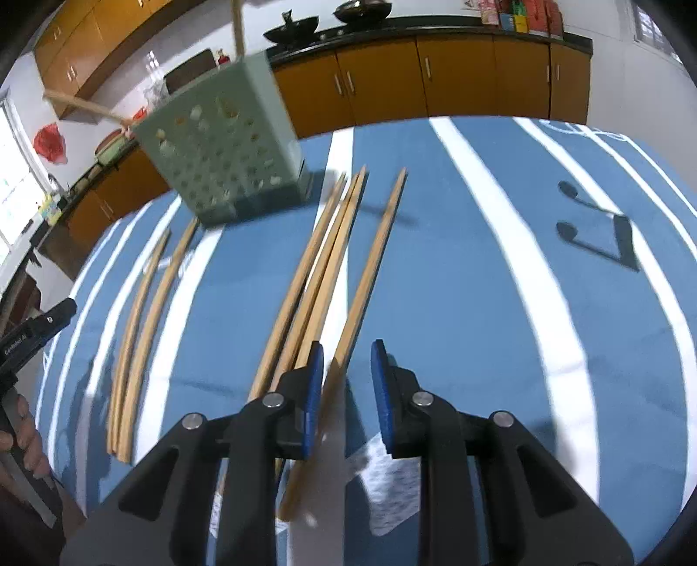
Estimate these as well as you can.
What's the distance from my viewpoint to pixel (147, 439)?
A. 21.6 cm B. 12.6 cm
B
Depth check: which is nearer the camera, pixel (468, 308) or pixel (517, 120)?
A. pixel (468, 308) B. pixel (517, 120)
A
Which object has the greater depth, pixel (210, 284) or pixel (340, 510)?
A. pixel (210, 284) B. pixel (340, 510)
A
